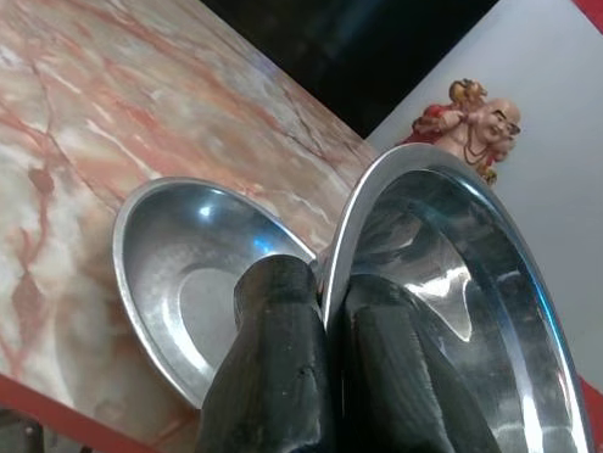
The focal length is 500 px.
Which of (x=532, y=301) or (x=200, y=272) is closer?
(x=532, y=301)

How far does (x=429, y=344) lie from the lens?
71 millimetres

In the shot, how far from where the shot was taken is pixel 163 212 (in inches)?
11.54

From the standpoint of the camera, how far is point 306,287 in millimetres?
86

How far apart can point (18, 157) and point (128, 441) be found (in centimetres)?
17.3

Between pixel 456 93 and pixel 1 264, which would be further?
pixel 456 93

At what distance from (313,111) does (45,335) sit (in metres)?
0.740

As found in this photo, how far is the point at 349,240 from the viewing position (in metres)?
0.098

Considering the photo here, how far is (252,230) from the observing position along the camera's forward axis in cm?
35.2

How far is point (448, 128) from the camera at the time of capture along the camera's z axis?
4.575 feet

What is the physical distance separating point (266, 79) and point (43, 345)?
0.683m

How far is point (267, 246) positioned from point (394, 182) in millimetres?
233

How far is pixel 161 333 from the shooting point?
250 mm

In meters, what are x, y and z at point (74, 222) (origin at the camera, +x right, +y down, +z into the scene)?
(-0.127, -0.002, 0.268)

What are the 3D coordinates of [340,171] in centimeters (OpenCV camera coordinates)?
(5.7, -8.1, 72.7)

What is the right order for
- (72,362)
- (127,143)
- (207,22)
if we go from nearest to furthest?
(72,362) < (127,143) < (207,22)

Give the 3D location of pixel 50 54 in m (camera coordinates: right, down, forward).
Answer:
(-0.200, -0.138, 0.381)

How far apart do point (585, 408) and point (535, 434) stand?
2.0 centimetres

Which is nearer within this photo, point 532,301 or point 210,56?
point 532,301

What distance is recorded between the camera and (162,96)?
475 mm

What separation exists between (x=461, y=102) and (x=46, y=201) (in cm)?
133.9

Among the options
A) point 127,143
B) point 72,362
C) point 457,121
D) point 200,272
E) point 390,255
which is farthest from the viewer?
point 457,121

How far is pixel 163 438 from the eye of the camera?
21.4 cm
